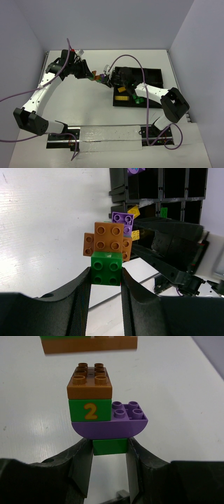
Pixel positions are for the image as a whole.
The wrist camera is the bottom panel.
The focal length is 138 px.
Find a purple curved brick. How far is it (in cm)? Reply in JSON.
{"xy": [110, 428], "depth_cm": 11.1}
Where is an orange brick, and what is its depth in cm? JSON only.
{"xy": [90, 383], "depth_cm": 9.6}
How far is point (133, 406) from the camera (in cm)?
12.6
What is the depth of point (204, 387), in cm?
40.7
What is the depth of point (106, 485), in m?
0.27
